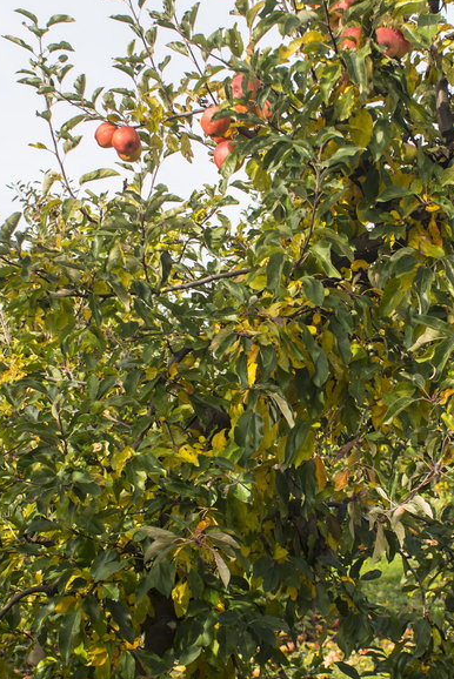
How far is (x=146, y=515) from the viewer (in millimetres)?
2097

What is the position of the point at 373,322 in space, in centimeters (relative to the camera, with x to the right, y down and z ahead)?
(36, -4, 241)

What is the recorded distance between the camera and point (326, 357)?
2.10 metres

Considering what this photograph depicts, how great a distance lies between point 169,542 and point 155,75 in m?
1.24

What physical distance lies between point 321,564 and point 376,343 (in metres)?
0.57

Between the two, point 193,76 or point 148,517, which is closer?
point 148,517

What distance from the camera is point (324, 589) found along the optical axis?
251 centimetres

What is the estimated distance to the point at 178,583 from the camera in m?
2.22

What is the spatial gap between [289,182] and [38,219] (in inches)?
31.4

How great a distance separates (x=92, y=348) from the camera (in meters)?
2.59

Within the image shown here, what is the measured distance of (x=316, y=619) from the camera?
3.48m

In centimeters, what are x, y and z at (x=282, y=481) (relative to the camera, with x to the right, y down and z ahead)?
(13, 33, 230)

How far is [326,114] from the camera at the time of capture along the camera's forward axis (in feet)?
7.38

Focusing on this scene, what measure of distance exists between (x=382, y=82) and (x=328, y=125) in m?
0.15

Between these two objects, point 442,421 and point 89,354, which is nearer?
point 442,421

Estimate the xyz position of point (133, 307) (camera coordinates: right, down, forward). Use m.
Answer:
(-0.21, -0.07, 2.25)

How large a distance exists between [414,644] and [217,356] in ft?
4.19

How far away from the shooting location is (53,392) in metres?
2.08

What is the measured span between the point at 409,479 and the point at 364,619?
45 centimetres

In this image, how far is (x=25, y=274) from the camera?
2.20m

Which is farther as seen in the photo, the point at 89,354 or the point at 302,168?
the point at 89,354
